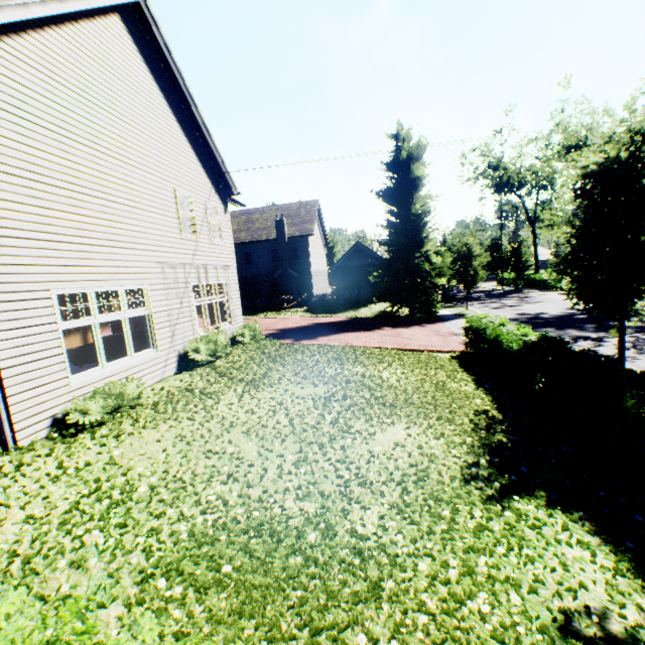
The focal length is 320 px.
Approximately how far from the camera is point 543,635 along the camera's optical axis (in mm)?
3148

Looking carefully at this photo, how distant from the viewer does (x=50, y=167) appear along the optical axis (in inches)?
267

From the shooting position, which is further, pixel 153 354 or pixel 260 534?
pixel 153 354

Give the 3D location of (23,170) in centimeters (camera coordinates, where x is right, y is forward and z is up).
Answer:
(-578, 624, 294)

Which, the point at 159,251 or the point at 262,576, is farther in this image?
the point at 159,251

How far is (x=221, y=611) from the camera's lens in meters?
3.37

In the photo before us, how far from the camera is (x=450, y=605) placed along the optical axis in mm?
3420

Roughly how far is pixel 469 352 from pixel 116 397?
13.7 meters

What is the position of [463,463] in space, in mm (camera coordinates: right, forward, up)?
(2651, 6082, -2651)

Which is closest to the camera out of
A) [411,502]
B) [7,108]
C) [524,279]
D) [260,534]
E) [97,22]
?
[260,534]

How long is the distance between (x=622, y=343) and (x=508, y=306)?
20.9 meters

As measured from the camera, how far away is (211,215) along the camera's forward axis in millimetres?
13891

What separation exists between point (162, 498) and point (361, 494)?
305 cm

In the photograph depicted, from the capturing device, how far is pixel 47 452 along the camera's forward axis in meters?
5.77

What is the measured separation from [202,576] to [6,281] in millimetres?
6052

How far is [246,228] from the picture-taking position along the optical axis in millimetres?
34938

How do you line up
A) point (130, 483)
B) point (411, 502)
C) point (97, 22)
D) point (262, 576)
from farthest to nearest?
1. point (97, 22)
2. point (130, 483)
3. point (411, 502)
4. point (262, 576)

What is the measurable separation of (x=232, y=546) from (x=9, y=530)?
2.90 metres

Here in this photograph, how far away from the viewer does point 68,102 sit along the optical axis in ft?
23.9

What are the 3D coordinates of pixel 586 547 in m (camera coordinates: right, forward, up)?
(3.46, 4.23, -2.95)

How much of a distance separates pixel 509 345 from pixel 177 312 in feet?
34.6

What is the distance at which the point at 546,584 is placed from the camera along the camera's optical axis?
12.2 feet

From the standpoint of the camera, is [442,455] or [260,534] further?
[442,455]
